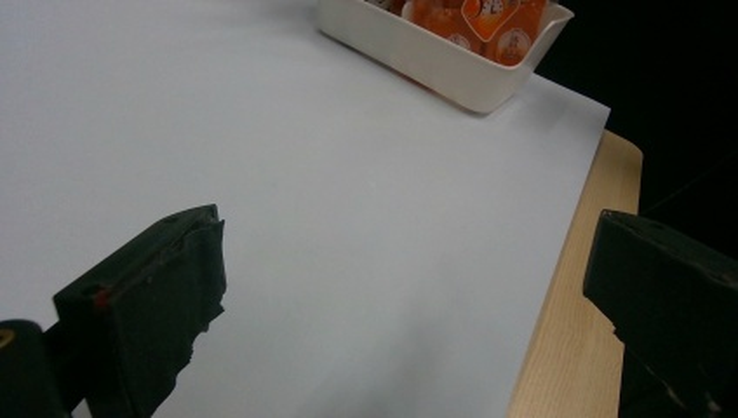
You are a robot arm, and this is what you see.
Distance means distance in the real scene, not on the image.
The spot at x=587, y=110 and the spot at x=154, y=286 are 51.4 centimetres apart.
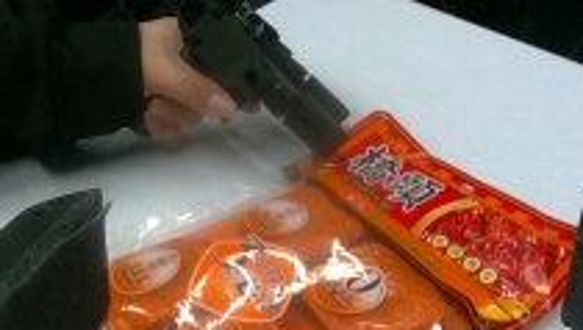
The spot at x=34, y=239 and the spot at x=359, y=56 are 52.1 centimetres apart.
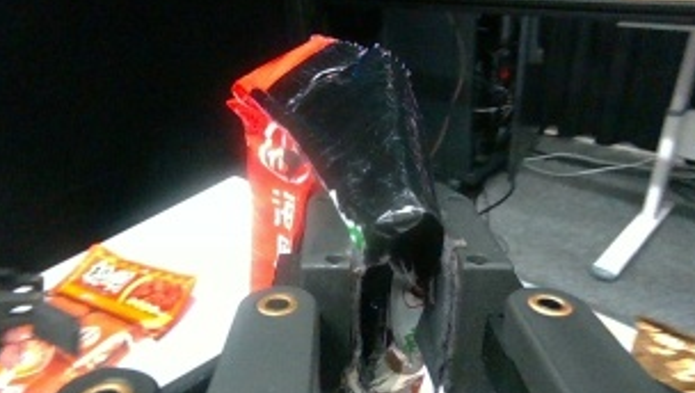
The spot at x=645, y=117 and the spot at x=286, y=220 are 223.0 centimetres apart.
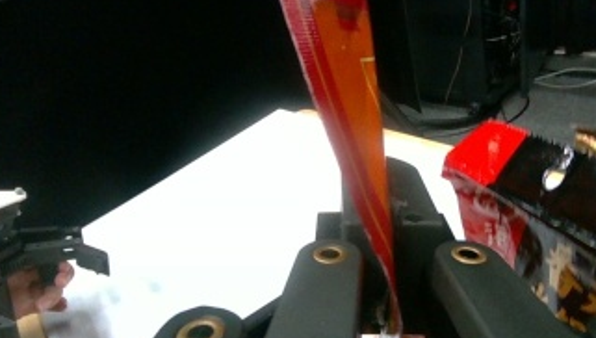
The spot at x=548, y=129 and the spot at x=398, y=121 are 59.5 centimetres apart.
